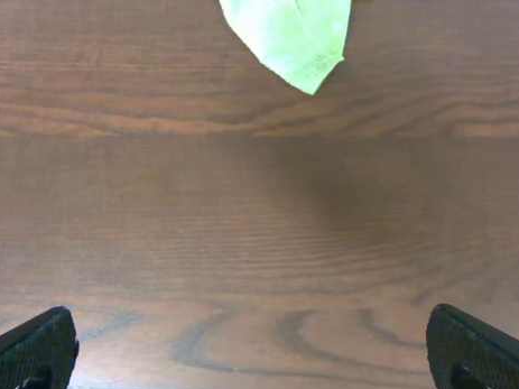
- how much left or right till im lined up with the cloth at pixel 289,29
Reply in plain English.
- Relative to the jaws, the side-to-side position of the cloth at pixel 289,29 is 1.8 in to the right.
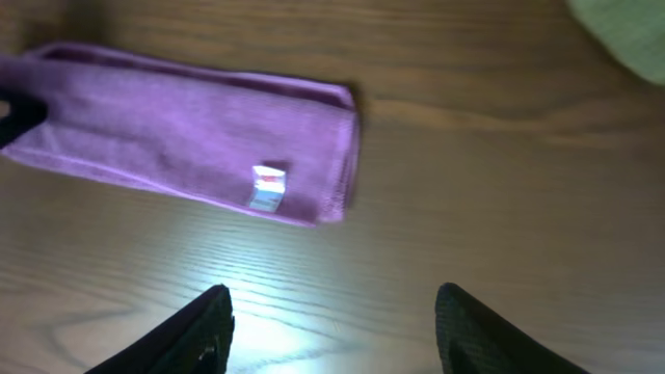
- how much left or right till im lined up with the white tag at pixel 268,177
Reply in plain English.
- Relative to the jaws, the side-to-side position of the white tag at pixel 268,177 is 2.0 in to the left.
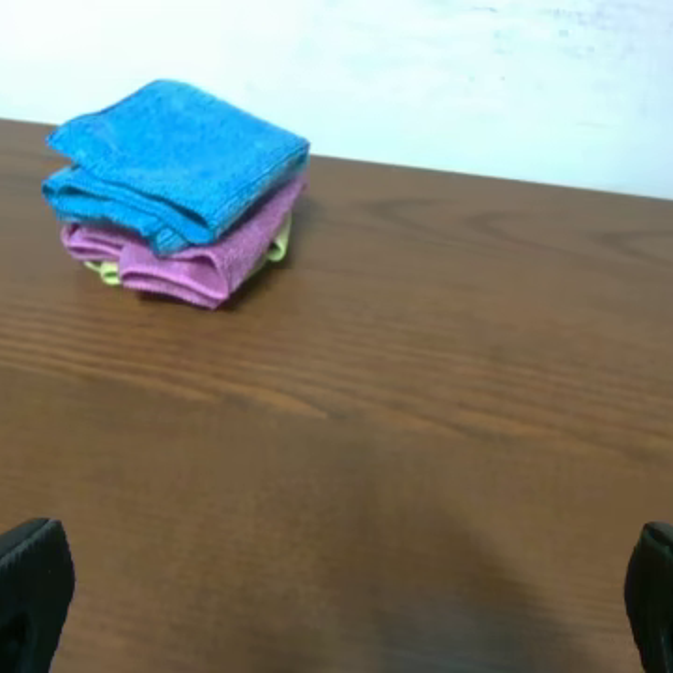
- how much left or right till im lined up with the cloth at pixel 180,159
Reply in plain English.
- Relative to the jaws, the side-to-side position of the cloth at pixel 180,159 is 4.0 in to the left.
